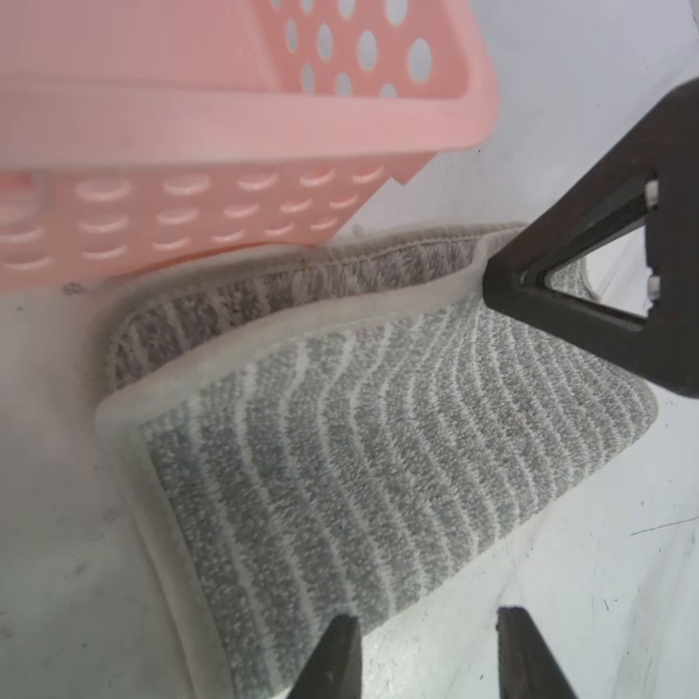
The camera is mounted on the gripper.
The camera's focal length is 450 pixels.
Question: Which way should the end effector shift to line up with the pink basket located at (97,138), left or right?
Answer: Easy: left.

Question: If I wanted my jaws lined up with the dishcloth located at (376,457), how far would I slide sideways?
Answer: About 1.0cm left, I think.

Question: Up or down from the gripper's aim in the wrist cam: how far to the pink basket located at (97,138)?
Answer: Moving 8.7cm up aligns it.

